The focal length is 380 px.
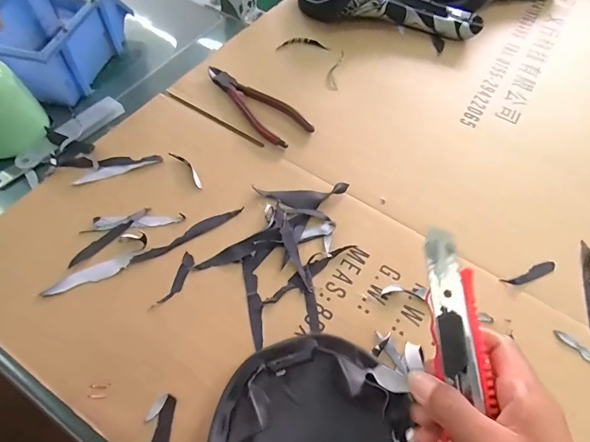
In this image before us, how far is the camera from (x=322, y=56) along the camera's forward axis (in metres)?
0.509

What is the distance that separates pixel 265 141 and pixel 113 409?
29.0cm

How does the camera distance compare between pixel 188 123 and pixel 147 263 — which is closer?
pixel 147 263

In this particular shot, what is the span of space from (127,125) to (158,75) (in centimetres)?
11.2

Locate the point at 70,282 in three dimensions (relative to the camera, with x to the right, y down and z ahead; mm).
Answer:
(-197, 54, 330)

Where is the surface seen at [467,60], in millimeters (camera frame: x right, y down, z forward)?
(244, -227, 531)

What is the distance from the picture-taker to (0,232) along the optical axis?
1.139 ft

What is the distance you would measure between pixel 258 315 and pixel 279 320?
1.9cm

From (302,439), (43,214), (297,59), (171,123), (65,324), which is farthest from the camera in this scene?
(297,59)

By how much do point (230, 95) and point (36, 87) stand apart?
8.60 inches

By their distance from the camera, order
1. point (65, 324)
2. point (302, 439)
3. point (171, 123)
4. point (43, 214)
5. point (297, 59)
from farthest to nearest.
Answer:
1. point (297, 59)
2. point (171, 123)
3. point (43, 214)
4. point (65, 324)
5. point (302, 439)

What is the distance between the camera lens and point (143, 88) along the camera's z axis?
49.2 centimetres

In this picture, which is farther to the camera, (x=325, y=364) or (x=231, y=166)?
(x=231, y=166)

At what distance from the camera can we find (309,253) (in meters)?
0.356

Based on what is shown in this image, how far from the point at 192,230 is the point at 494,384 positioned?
0.899 feet

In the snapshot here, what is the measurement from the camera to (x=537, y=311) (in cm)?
34.1

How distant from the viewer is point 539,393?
0.647ft

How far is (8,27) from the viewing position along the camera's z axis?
466 mm

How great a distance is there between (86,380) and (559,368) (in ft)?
1.265

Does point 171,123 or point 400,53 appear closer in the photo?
point 171,123

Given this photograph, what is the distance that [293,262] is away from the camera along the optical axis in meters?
0.348

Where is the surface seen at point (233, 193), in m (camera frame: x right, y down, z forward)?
(-0.063, -0.028, 0.384)

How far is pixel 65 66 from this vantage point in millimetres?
428
